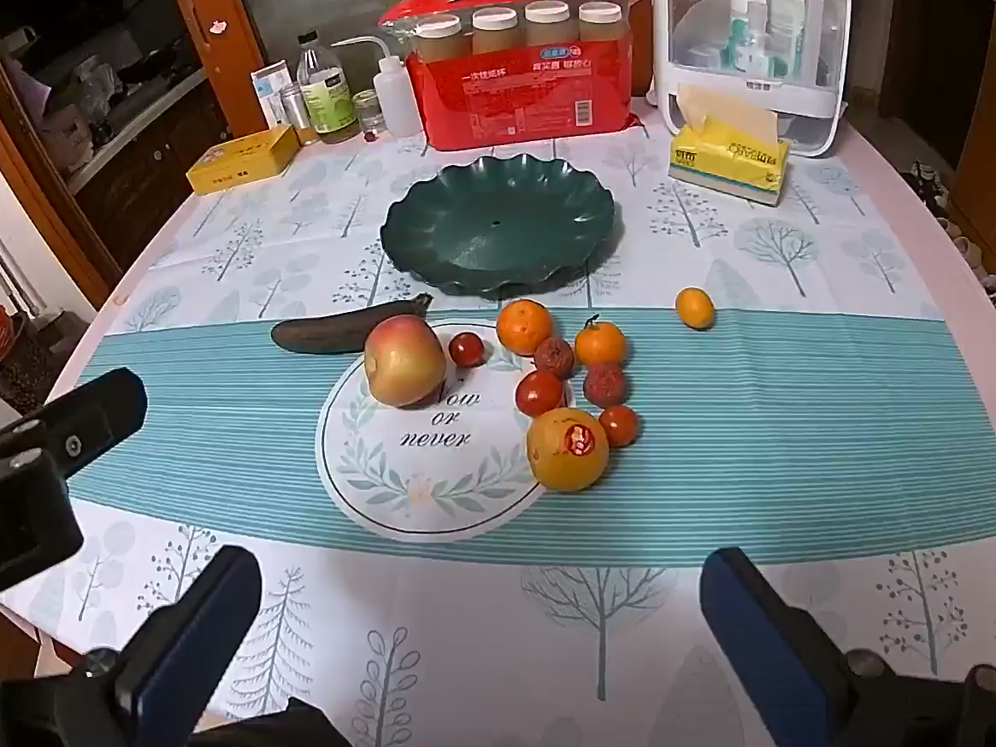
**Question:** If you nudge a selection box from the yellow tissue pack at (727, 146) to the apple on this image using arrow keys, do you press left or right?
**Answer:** Left.

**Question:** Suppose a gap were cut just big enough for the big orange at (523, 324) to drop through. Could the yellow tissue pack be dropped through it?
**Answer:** No.

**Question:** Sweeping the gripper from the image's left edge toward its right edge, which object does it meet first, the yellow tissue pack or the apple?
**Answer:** The apple.

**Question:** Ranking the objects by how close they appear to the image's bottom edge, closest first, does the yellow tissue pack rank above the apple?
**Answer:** No.

